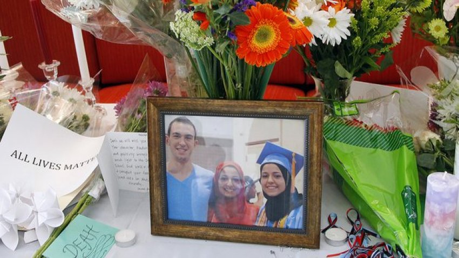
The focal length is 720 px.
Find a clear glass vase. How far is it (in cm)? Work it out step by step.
Location: (333, 89)
Edge pixels: (315, 88), (350, 90)
Size in pixels = sqrt((350 - 315)^2 + (90 - 88)^2) = 35 px
Real size ≈ 7.0 cm
Depth = focal length * real size / size in pixels = 720 * 7.0 / 35 = 144.0 cm
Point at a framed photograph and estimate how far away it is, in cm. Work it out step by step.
Location: (236, 170)
Edge pixels: (148, 155), (320, 184)
Size in pixels = sqrt((320 - 148)^2 + (184 - 155)^2) = 174 px
Real size ≈ 31.1 cm
Depth = focal length * real size / size in pixels = 720 * 31.1 / 174 = 128.7 cm
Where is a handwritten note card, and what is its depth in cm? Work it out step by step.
Location: (130, 160)
Edge pixels: (124, 133), (137, 191)
Size in pixels = sqrt((137 - 124)^2 + (191 - 133)^2) = 59 px
Real size ≈ 11.9 cm
Depth = focal length * real size / size in pixels = 720 * 11.9 / 59 = 145.2 cm
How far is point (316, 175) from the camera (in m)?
1.26
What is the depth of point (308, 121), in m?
1.24
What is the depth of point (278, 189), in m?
1.27
